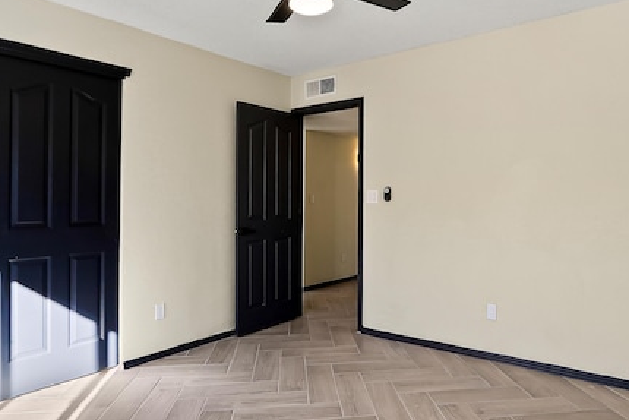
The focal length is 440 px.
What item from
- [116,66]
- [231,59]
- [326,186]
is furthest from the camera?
[326,186]

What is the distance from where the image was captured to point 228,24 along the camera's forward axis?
3.23 meters

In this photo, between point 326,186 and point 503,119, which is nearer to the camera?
point 503,119

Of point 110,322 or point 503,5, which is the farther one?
point 110,322

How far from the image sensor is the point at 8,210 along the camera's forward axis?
2.86 m

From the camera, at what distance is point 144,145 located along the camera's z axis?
11.3ft

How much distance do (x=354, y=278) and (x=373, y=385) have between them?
3.87m

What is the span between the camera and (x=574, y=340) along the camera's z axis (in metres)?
2.90

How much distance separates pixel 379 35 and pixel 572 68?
142cm

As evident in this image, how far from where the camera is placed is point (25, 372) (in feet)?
9.68

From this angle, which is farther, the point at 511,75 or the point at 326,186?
the point at 326,186

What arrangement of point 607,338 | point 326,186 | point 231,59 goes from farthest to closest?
point 326,186
point 231,59
point 607,338

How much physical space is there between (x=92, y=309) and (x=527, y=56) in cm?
360

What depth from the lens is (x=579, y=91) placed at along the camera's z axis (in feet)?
9.28

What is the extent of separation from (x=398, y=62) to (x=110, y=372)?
10.9 feet

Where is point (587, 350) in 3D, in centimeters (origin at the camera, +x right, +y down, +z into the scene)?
(185, 95, 285)

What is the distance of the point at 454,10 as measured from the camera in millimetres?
2904

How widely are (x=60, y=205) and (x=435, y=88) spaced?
9.51 feet

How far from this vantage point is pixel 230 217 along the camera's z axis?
4083mm

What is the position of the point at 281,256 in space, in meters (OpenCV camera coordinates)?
(-0.31, 0.46, 4.43)

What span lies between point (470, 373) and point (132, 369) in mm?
2444

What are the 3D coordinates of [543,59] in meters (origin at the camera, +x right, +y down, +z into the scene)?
(1.64, -1.08, 2.98)

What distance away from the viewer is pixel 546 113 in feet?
9.78
